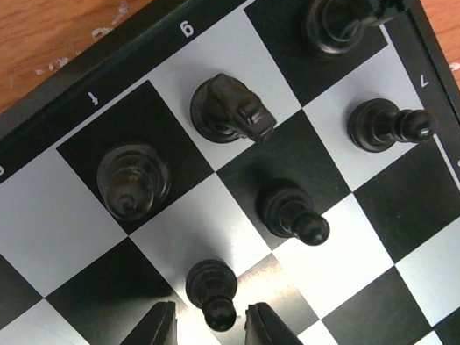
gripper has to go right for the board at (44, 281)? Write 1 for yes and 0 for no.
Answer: 0
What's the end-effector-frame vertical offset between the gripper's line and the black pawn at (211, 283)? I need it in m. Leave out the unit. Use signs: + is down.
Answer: -0.010
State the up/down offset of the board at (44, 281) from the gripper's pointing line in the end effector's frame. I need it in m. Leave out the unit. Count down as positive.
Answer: -0.007
